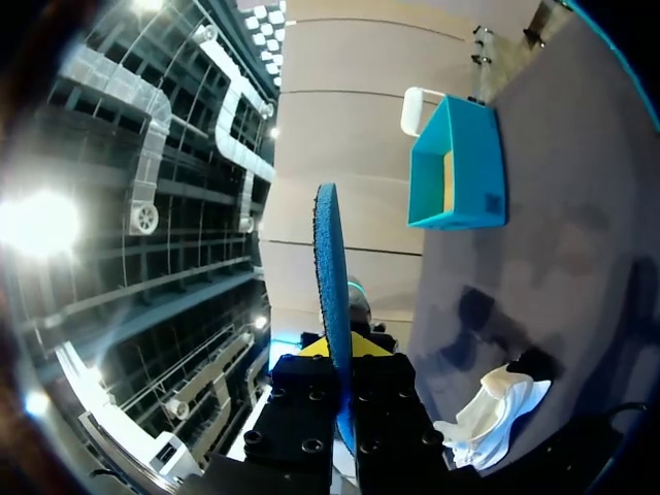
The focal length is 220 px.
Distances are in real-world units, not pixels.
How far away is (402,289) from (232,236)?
531.1 cm

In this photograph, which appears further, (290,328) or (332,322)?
(290,328)

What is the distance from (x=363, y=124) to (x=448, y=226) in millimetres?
1506

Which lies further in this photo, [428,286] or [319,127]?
[319,127]

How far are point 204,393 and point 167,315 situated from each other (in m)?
2.379

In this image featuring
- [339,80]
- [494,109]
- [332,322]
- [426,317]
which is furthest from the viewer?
[339,80]

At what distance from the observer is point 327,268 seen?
0.076 metres

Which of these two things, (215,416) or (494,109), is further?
(215,416)

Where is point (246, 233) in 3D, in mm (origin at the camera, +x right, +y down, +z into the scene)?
(-2928, -602, 6043)

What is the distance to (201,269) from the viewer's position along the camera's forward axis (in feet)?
14.556

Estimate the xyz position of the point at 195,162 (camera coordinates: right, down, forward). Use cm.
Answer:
(-320.6, -196.2, 356.1)

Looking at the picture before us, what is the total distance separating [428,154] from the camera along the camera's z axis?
71.9 centimetres

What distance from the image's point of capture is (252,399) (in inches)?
205.20

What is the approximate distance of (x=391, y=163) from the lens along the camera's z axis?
5.842ft

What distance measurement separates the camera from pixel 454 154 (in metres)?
0.367

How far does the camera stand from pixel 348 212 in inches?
70.67

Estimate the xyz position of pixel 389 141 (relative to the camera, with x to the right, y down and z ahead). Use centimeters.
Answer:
(39.0, -97.6, 169.1)

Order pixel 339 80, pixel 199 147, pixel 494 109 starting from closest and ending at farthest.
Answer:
1. pixel 494 109
2. pixel 339 80
3. pixel 199 147

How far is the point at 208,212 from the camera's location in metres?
4.524

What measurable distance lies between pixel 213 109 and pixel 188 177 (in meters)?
1.732

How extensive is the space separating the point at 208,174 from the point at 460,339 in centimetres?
552.1

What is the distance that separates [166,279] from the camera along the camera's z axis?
330.6 cm

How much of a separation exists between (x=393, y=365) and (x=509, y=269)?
16.41 inches
